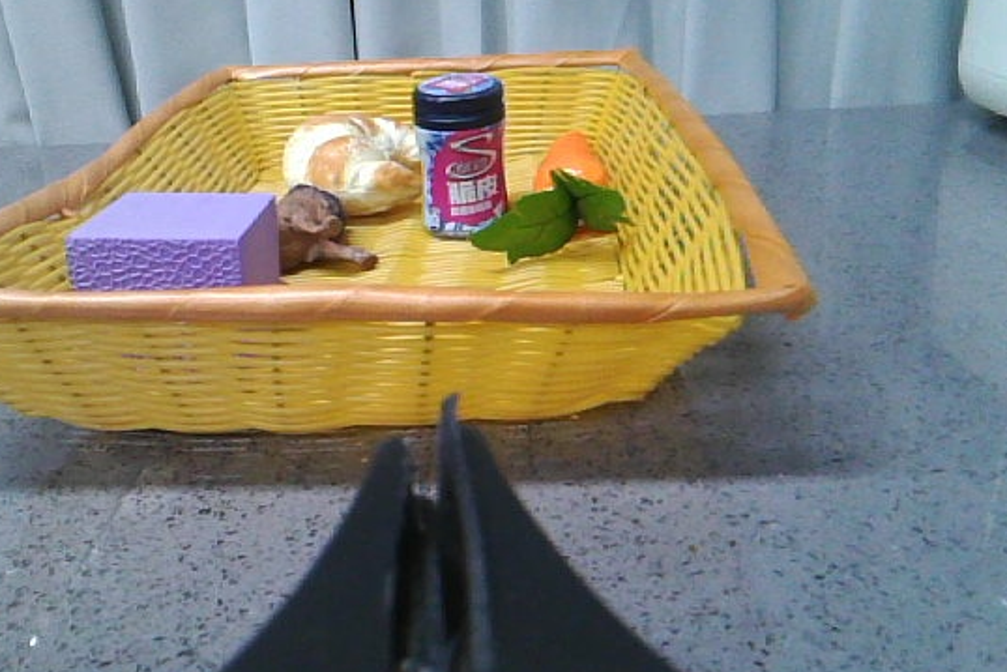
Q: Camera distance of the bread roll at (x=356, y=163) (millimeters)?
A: Around 504 mm.
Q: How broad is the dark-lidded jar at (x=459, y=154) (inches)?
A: Around 1.7 in.
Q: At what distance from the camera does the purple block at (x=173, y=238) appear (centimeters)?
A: Around 31.2 cm.
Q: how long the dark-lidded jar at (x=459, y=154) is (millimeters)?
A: Around 86 mm.
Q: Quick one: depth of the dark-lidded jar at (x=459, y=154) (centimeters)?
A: Around 46.7 cm.
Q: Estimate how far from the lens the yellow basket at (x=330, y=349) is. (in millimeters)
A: Around 273 mm.
